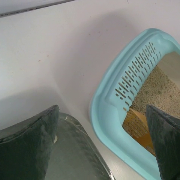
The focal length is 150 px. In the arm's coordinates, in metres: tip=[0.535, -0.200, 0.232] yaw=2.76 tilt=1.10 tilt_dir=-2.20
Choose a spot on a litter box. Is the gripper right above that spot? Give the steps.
Litter box: pixel (132, 80)
Going straight down, the gripper lands at: (64, 112)
Error right in the image ≈ 0.119 m
Error up in the image ≈ 0.064 m
Image right, in the arm's axes = (cos(yaw), sin(yaw)) = (cos(2.76), sin(2.76)) = (-0.928, 0.372)
Image up, in the arm's axes = (-sin(yaw), cos(yaw)) = (-0.372, -0.928)
Move = error right × image right + error up × image up = 0.119 × (-0.928, 0.372) + 0.064 × (-0.372, -0.928) = (-0.134, -0.015) m
New position = tip + move = (0.535, -0.200) + (-0.134, -0.015) = (0.401, -0.215) m
Length of the move = √((-0.134)² + (-0.015)²) = 0.135 m
Lined up (within 0.02 m)? 0.135 ≥ 0.02, so no
